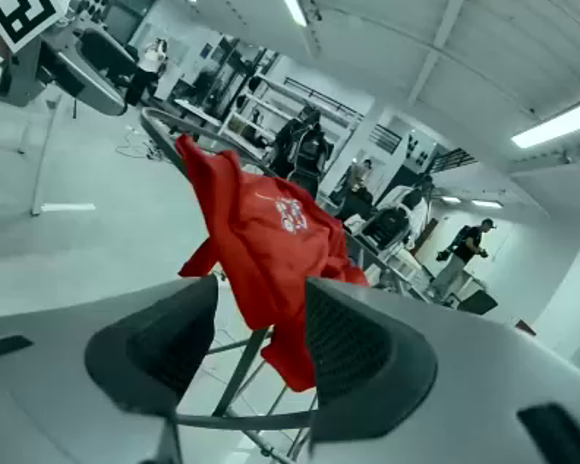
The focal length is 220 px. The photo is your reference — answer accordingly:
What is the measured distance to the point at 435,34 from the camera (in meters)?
1.480

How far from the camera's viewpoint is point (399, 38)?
1847 mm

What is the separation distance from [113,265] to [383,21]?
3.304 meters

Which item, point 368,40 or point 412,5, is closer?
point 412,5

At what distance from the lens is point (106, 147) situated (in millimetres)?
1707

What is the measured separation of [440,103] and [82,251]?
14.002 ft

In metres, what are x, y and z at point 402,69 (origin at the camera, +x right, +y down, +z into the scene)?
(1.665, -2.131, 2.421)

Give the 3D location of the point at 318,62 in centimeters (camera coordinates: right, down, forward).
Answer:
(63.4, -307.2, 332.0)

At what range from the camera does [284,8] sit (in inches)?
86.48

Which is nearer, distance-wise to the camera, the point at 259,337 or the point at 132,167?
the point at 259,337

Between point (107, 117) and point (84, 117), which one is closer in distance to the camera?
point (84, 117)

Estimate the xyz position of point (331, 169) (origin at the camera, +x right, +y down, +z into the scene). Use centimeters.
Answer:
(72.4, -103.6, 363.7)

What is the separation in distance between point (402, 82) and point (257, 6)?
8.951ft

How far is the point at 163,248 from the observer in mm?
1378

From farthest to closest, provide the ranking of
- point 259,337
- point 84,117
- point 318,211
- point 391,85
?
point 391,85 → point 84,117 → point 318,211 → point 259,337

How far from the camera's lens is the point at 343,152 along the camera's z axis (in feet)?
11.590

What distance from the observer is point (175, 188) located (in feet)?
6.880

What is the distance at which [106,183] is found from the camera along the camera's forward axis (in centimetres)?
137.0

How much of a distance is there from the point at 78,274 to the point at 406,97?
4.356 meters

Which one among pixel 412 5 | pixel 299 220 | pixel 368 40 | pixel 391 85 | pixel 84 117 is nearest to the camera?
pixel 299 220

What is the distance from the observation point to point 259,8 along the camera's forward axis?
2433mm

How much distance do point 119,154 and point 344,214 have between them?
327.1cm

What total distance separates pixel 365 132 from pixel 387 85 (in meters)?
0.895
